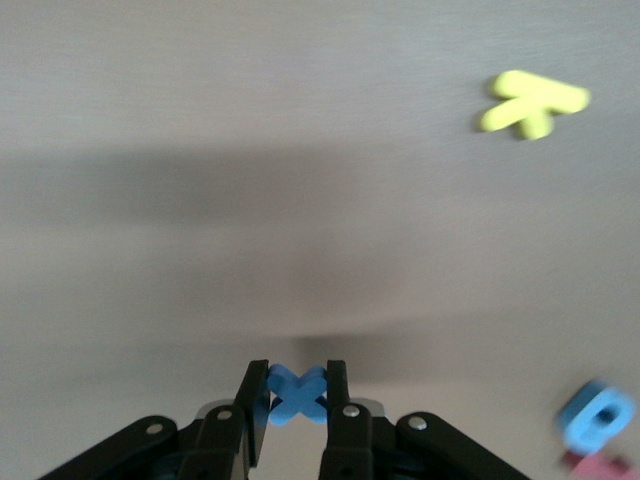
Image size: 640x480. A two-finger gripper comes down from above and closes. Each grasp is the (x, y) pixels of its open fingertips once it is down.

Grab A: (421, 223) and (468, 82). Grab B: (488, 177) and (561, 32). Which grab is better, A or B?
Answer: B

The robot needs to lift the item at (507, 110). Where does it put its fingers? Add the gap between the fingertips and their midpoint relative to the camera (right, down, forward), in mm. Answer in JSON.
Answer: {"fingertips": [[496, 179], [551, 28]], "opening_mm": 58, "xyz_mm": [78, -52, 150]}

